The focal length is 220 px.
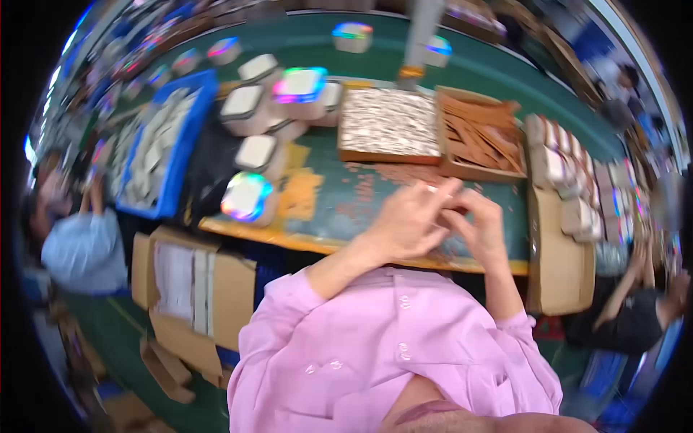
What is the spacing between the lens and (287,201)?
43.7 cm

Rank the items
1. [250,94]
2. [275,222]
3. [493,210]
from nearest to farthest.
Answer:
[493,210] < [250,94] < [275,222]

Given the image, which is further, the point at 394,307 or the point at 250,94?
the point at 250,94

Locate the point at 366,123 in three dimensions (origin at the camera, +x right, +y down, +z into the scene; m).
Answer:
(0.016, -0.186, 0.402)

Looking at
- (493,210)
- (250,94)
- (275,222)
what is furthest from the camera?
(275,222)

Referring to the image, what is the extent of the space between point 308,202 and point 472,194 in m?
0.30

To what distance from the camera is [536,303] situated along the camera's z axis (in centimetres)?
34.1

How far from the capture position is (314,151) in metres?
0.45

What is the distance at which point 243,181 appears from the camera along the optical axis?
368 mm

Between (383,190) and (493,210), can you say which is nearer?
(493,210)

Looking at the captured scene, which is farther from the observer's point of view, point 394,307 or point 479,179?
point 479,179

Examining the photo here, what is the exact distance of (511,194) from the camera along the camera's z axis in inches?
17.08

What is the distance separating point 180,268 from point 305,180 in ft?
2.07

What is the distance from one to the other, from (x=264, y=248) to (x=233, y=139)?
492mm

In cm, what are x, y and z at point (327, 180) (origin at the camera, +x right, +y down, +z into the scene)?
(-6.3, -7.8, 44.3)

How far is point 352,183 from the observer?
436mm

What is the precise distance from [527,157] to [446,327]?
43.4 cm

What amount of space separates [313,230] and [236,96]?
312mm

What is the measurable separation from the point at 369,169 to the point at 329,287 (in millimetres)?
252

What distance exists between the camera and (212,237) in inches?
23.51

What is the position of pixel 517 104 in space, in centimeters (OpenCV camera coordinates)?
(37.6, -27.3, 37.0)

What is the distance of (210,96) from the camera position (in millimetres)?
422

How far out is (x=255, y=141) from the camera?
0.38m
